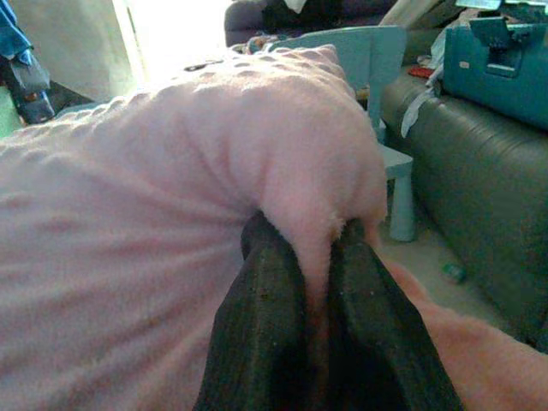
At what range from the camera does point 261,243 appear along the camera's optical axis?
72mm

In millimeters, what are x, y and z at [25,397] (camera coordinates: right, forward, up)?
(-54, 77, -43)

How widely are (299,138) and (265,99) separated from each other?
0.64 inches

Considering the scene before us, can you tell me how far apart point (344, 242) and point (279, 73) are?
0.184 ft

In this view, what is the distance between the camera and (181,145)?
107mm

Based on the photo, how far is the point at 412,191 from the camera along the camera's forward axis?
1061 millimetres

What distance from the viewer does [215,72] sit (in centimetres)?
11.9

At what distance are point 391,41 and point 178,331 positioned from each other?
1.205 meters

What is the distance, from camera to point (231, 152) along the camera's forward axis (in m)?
0.095

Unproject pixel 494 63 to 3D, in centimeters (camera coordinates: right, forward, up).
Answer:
(47.1, 74.2, 29.2)

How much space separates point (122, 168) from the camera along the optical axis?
11.6cm

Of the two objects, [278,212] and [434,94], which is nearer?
[278,212]

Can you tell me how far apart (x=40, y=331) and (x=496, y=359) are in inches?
4.41

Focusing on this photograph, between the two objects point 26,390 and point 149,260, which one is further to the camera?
point 149,260

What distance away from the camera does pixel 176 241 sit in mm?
106

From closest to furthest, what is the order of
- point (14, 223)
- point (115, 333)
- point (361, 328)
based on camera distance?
1. point (361, 328)
2. point (115, 333)
3. point (14, 223)

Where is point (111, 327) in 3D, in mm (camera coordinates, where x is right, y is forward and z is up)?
(-41, 89, -32)

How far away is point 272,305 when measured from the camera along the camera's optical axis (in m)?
0.062

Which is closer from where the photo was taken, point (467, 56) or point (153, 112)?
point (153, 112)

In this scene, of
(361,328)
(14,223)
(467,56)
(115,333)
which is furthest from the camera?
(467,56)

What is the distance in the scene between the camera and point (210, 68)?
0.124m

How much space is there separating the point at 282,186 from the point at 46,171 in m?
0.092
